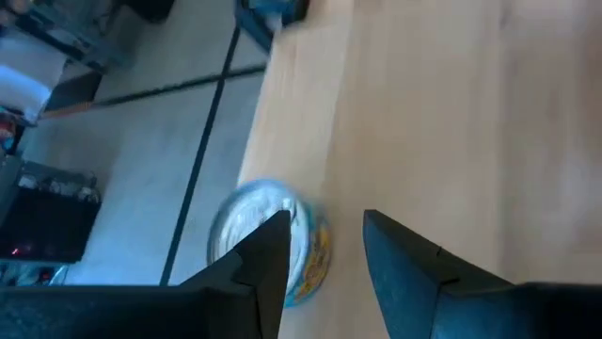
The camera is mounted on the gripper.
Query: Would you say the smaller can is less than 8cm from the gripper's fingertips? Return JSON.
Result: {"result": false}
